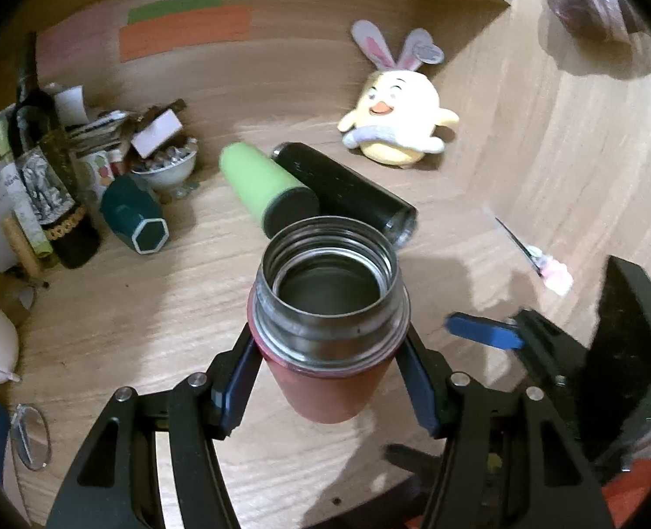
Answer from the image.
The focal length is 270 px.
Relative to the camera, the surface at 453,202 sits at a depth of 38.9 cm.
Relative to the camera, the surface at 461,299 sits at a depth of 25.3 cm.
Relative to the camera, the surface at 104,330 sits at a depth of 18.6 cm.
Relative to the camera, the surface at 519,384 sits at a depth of 18.4 cm.
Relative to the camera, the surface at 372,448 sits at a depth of 15.3 cm.
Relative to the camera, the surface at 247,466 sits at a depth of 13.6 cm.
